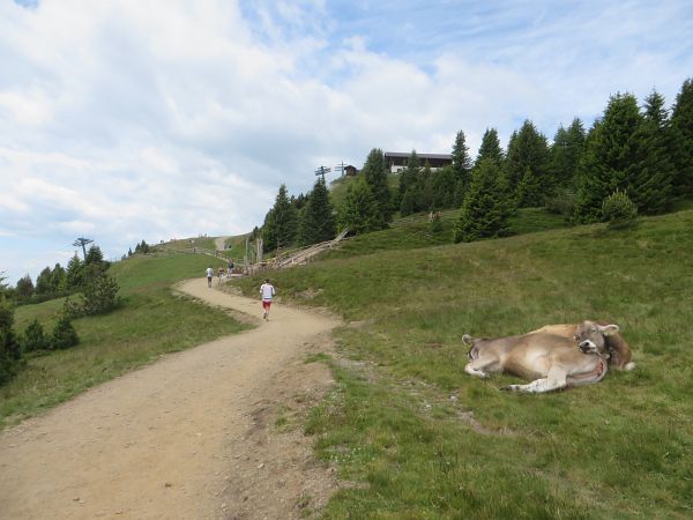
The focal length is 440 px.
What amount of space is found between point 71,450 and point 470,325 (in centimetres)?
1249

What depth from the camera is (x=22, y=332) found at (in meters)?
36.7

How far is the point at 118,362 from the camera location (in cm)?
1559

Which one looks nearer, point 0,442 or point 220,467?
point 220,467

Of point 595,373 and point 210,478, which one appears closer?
point 210,478

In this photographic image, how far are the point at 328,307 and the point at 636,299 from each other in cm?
1558

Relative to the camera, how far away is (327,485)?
5715 millimetres

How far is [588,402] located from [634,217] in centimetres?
2987

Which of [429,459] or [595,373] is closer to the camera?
[429,459]

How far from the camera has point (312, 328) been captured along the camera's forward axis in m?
21.0

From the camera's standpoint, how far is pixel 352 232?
6347 centimetres

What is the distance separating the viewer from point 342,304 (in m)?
26.2

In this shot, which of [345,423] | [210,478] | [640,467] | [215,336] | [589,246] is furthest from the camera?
[589,246]

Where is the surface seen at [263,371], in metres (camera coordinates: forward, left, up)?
(13.03, 2.44, -3.29)

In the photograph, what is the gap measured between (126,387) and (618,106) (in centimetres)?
5125

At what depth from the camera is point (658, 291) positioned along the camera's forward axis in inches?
739

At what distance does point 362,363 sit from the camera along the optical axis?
43.4 feet

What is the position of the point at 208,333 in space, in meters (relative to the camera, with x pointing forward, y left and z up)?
(21.08, 6.59, -3.50)

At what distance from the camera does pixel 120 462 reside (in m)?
7.36

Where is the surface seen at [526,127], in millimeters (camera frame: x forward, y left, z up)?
(76438, -31117, 22913)

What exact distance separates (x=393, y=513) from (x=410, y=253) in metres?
31.1

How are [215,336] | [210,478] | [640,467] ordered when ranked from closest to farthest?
[640,467]
[210,478]
[215,336]

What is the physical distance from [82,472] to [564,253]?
29263mm
